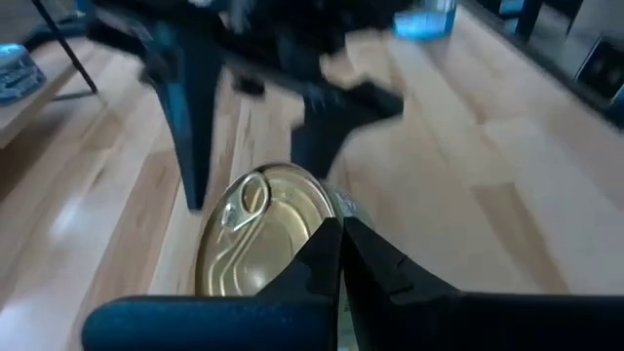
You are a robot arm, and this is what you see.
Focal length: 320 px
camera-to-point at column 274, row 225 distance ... 137 mm
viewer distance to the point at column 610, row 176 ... 220 mm
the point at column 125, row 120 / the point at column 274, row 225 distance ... 307 mm
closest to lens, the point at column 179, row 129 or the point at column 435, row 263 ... the point at column 179, row 129
